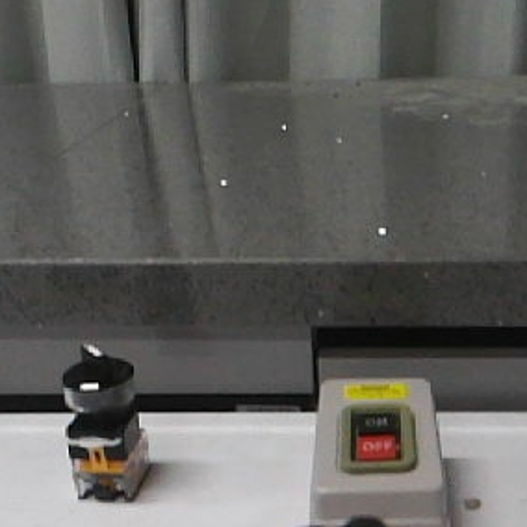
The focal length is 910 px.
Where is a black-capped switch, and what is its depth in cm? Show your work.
Position in the image: (99, 449)
Edges: (99, 348), (111, 498)
Size in the image = sqrt((111 - 99)^2 + (498 - 348)^2) = 150 px
Real size ≈ 7.6 cm
Distance from the camera = focal length * real size / size in the image = 910 * 7.6 / 150 = 46.1 cm
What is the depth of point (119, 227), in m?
0.56
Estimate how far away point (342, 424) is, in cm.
42.5
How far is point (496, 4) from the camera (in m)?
1.07
